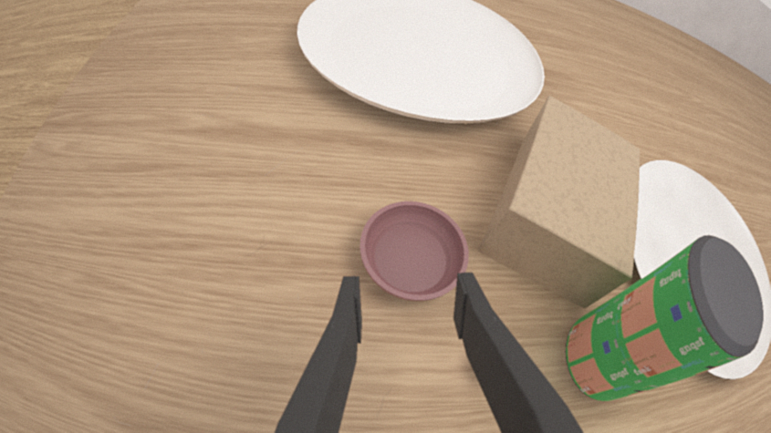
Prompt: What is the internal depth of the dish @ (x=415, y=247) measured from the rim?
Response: about 1.5 cm

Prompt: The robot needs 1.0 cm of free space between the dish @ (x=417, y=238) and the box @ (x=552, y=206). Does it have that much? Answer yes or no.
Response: yes

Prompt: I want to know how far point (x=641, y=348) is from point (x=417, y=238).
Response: about 15.8 cm

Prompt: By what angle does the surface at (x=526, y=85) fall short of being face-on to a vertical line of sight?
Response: about 26 deg

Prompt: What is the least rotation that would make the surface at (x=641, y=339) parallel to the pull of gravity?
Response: about 0 deg

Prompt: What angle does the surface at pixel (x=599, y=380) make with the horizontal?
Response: about 90 deg

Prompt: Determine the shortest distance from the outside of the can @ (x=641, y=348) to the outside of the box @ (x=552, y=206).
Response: about 0.5 cm

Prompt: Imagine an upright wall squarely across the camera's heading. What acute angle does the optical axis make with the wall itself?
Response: about 33 deg

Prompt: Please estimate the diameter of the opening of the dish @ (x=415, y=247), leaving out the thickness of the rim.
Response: about 6.3 cm

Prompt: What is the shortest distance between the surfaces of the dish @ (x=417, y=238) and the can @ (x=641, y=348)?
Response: about 8.7 cm

